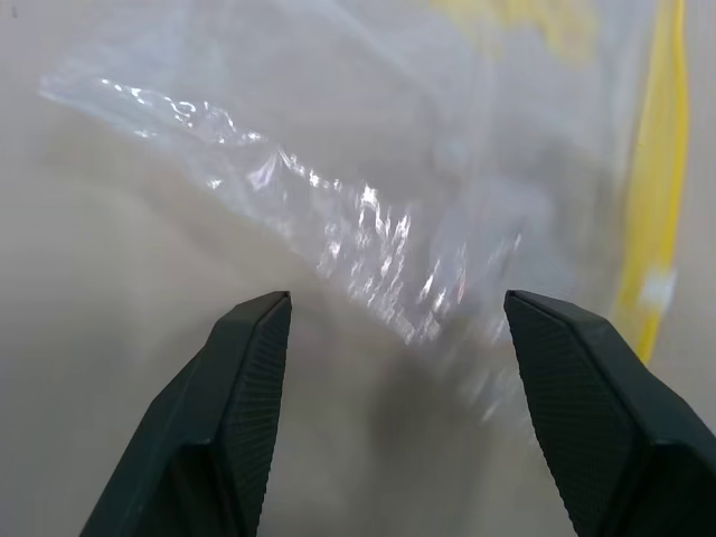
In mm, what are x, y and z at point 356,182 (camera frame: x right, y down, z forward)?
(-1, -23, 112)

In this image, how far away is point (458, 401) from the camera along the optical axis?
4.04 inches

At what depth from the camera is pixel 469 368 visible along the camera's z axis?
0.105m

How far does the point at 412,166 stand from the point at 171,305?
0.068 meters

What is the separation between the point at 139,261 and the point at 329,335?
4.5cm

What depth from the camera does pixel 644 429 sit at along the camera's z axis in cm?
5.8

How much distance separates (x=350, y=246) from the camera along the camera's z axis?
4.17 inches

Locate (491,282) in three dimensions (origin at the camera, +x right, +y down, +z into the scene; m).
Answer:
(0.033, 0.002, 0.112)

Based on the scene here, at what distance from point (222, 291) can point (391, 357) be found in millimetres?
42

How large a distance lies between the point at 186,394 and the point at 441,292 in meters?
0.064

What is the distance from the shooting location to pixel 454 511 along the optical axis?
9.5 centimetres

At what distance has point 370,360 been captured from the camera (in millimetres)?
102

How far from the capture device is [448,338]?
0.106 metres

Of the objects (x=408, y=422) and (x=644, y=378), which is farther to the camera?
(x=408, y=422)

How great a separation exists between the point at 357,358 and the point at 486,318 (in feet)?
0.109

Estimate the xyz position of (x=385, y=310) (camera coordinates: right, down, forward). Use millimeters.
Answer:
(6, 9, 104)

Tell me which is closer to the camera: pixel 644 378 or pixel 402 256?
pixel 644 378

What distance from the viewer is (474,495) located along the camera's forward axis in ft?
0.324

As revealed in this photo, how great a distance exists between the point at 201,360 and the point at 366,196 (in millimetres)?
60

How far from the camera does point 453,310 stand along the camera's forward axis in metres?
0.107
